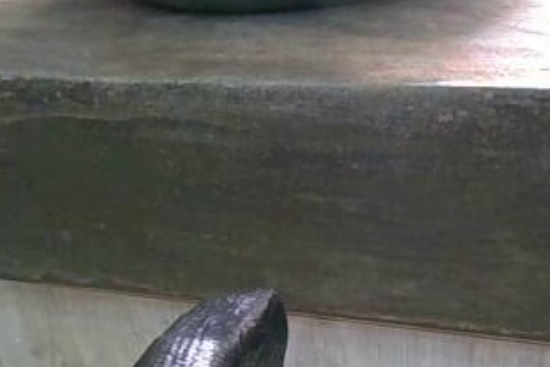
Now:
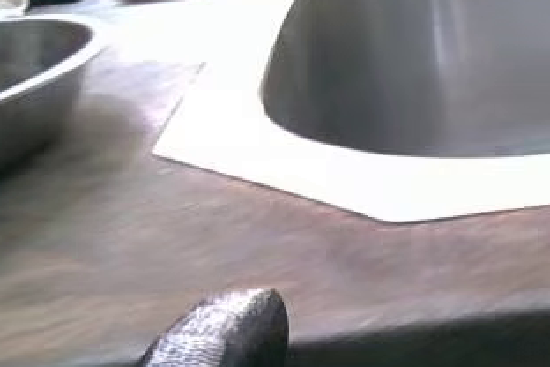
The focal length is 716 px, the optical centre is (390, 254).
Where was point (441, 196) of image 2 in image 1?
out of view
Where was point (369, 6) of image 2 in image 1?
out of view
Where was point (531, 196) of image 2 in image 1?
out of view
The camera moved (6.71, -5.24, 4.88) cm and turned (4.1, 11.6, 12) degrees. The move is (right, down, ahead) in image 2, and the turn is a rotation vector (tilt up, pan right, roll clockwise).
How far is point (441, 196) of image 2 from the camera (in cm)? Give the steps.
Match in image 1: out of view, so can't triangulate
Depth ~ 16.5 cm
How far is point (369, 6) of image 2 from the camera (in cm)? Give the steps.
Match in image 1: out of view, so can't triangulate
Depth ~ 53.0 cm
